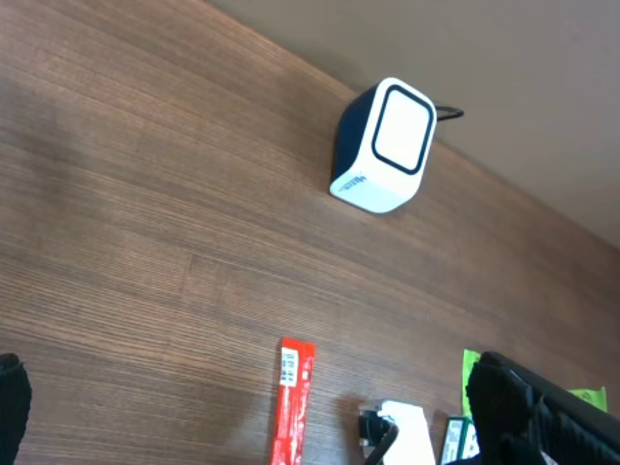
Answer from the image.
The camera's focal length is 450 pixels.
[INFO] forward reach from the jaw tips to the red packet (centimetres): 25.1
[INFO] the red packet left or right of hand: right
